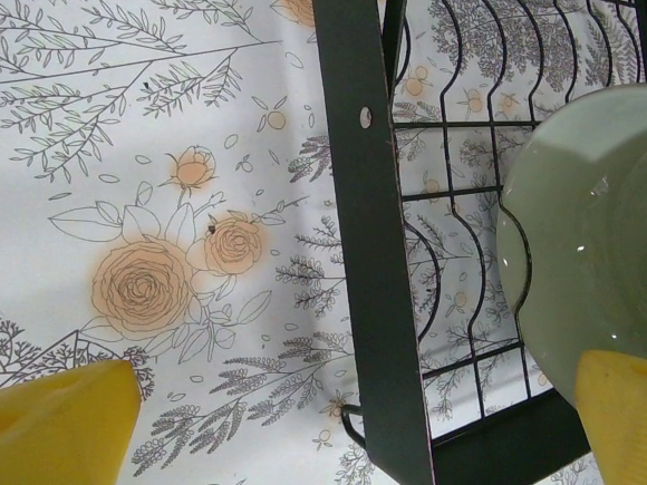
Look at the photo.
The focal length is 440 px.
fingertip advance needed to reach the rack at x=358, y=229: 0.096 meters
